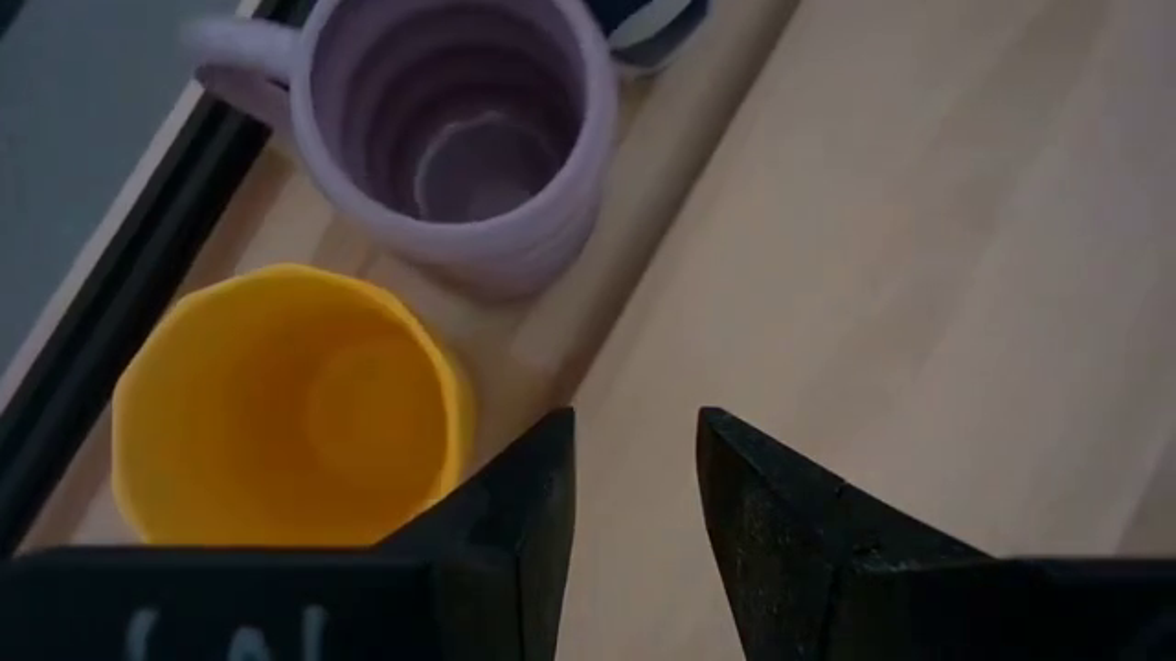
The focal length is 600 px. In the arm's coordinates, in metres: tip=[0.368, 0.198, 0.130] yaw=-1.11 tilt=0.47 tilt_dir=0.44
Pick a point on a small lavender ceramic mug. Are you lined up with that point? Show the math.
Small lavender ceramic mug: pixel (438, 100)
Going straight down, the gripper lands at: (618, 425)
Offset right in the picture ≈ -0.060 m
Offset up in the picture ≈ 0.104 m
Picture right, in the arm's axes = (cos(yaw), sin(yaw)) = (cos(-1.11), sin(-1.11)) = (0.445, -0.896)
Picture up, in the arm's axes = (-sin(yaw), cos(yaw)) = (0.896, 0.445)
Move = offset right × picture right + offset up × picture up = -0.060 × (0.445, -0.896) + 0.104 × (0.896, 0.445) = (0.066, 0.100) m
New position = tip + move = (0.368, 0.198) + (0.066, 0.100) = (0.434, 0.298) m
Length of the move = √(0.066² + 0.100²) = 0.120 m
Lined up (within 0.02 m)? 0.120 ≥ 0.02, so no
